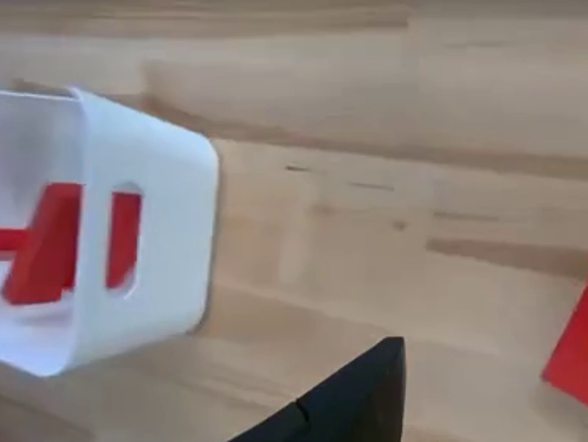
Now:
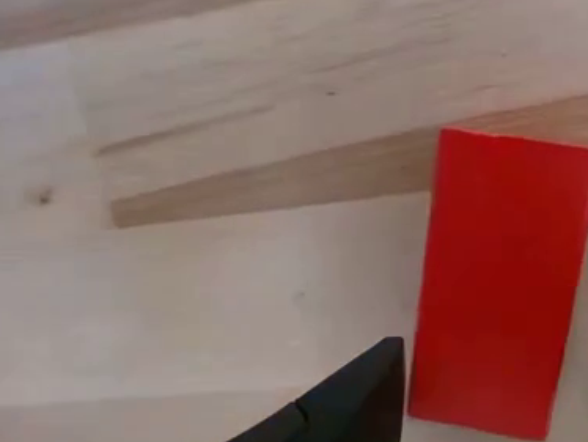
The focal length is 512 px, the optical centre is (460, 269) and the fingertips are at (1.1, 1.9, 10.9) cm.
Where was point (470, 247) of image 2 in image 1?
out of view
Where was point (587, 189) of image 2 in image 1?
out of view
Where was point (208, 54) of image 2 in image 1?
[502, 189]
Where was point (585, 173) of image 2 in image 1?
out of view
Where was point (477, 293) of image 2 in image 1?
out of view
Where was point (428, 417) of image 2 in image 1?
[551, 381]
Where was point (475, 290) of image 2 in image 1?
out of view
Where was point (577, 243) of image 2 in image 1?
out of view
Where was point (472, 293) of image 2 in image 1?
out of view
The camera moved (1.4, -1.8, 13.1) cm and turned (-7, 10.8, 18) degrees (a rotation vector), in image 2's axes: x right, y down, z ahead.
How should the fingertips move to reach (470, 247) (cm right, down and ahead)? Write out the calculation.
In image 1: out of view, so can't triangulate
Estimated depth ~ 10.0 cm
Right of the camera = (x - centre x) * depth / focal length = (470 - 460) * 10.0 / 512 = 0.2 cm
Down from the camera = (y - centre y) * depth / focal length = (247 - 269) * 10.0 / 512 = -0.4 cm
Offset = (right, down, depth) - fingertips = (0.2, -0.4, 10.0) - (1.1, 1.9, 10.9) = (-0.9, -2.3, -0.9) cm
Would closing now pinch that exact spot? no
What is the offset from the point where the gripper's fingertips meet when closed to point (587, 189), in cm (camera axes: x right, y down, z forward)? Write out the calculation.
In image 1: out of view, so can't triangulate
Estimated depth ~ 9.6 cm
Right of the camera = (x - centre x) * depth / focal length = (587 - 460) * 9.6 / 512 = 2.4 cm
Down from the camera = (y - centre y) * depth / focal length = (189 - 269) * 9.6 / 512 = -1.5 cm
Offset = (right, down, depth) - fingertips = (2.4, -1.5, 9.6) - (1.1, 1.9, 10.9) = (1.3, -3.4, -1.3) cm
Would closing now pinch that exact spot? no
